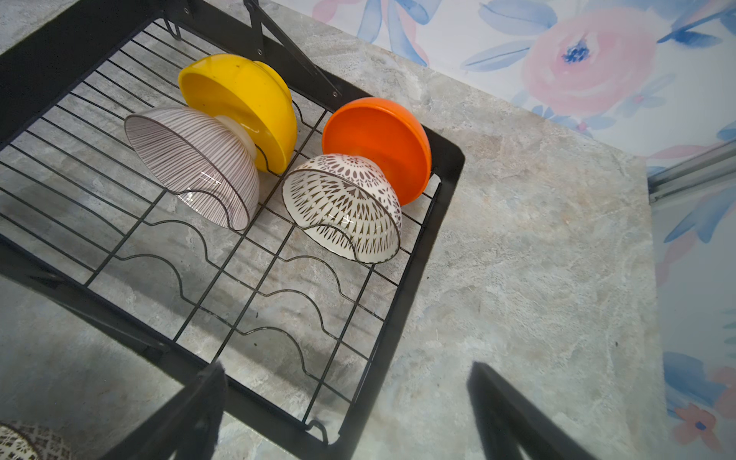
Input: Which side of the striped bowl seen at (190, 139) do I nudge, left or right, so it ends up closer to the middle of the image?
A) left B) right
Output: A
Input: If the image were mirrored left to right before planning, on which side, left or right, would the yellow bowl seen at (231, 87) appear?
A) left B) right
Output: B
